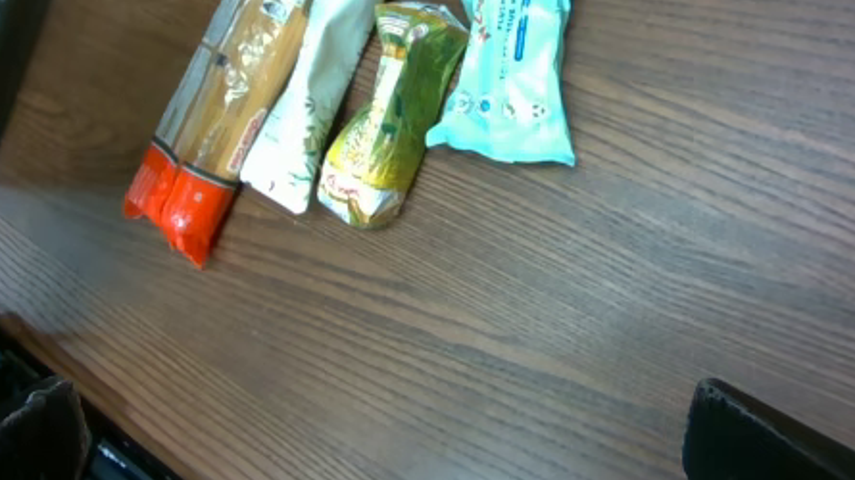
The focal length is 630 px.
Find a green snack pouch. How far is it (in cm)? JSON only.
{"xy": [375, 156], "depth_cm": 36.6}
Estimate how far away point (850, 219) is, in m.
0.307
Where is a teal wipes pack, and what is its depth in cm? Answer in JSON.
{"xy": [504, 118], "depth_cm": 35.9}
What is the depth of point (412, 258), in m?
0.401
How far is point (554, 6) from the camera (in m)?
0.349
